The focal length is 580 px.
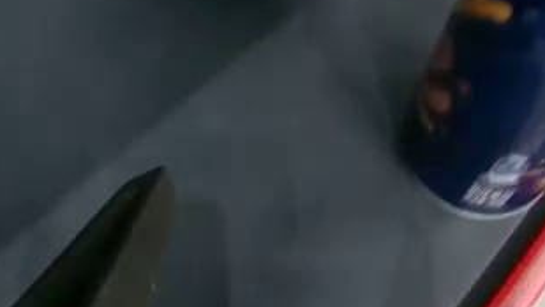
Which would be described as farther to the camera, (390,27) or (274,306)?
(390,27)

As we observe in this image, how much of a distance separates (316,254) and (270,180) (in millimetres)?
34

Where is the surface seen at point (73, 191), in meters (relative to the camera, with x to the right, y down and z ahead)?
(-0.071, 0.014, 0.220)

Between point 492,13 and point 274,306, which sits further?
point 274,306

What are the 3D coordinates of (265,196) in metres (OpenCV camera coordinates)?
(-0.002, 0.017, 0.220)

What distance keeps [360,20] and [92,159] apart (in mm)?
127

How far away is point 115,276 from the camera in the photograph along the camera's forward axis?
9.6 centimetres

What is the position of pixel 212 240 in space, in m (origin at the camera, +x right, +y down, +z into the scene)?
(-0.021, 0.032, 0.211)

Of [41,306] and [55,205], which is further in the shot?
[55,205]

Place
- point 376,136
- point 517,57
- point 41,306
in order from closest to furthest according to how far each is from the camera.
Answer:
point 41,306
point 517,57
point 376,136

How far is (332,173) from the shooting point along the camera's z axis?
22.5 centimetres

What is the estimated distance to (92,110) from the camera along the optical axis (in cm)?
23.6

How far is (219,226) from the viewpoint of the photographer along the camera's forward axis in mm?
213

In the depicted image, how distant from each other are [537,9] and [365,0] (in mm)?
142

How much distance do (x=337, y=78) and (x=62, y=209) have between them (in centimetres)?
11.8

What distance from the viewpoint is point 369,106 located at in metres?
0.24

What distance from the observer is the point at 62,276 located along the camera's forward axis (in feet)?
0.30

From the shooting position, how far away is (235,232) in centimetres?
21.2

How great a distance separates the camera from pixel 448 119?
7.28 inches

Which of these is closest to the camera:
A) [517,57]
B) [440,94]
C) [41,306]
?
[41,306]

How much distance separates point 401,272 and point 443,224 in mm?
27

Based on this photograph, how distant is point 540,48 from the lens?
137 mm
